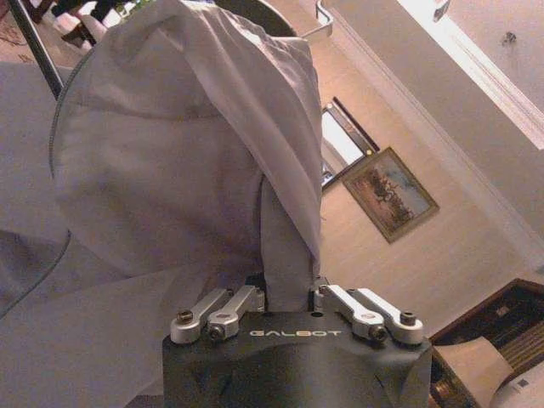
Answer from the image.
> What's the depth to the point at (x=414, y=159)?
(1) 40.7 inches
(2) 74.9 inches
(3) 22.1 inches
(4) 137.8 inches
(4)
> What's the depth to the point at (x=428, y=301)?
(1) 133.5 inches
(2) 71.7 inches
(1)
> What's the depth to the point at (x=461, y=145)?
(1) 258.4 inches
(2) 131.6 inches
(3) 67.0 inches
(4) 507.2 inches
(2)
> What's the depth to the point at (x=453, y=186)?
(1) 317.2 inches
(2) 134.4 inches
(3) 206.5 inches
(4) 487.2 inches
(2)
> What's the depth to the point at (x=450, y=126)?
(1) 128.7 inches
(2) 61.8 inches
(1)
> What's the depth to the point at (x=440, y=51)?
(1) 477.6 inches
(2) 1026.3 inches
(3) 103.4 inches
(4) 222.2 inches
(3)
